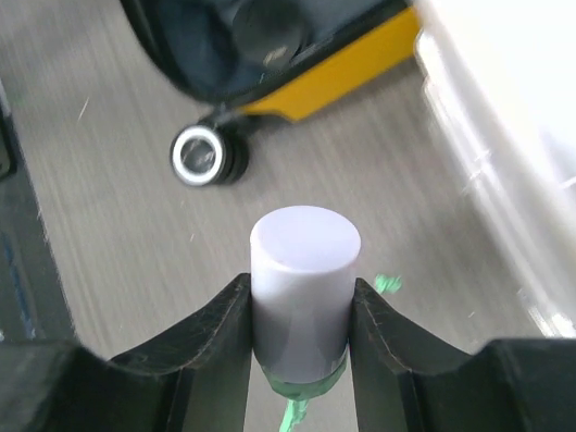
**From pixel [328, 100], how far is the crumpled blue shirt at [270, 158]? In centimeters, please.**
Not visible

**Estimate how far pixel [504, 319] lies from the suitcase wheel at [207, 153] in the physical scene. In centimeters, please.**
26.8 centimeters

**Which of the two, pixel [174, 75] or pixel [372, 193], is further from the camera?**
Pixel [372, 193]

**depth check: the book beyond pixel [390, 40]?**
Not in the image

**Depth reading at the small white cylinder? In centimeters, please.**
11.3 centimeters

